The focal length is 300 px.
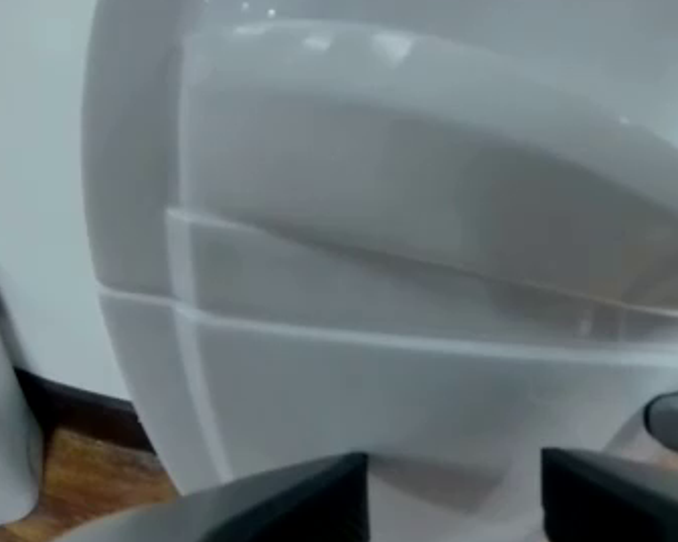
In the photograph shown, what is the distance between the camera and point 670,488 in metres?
0.028

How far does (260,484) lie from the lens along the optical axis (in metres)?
0.065

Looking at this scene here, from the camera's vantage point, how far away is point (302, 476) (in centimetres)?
7.1

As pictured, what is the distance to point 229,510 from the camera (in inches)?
2.06

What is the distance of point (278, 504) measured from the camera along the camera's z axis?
56 mm

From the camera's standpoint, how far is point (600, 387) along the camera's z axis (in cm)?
7.8

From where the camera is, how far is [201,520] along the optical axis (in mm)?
49

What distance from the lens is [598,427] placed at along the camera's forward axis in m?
0.084
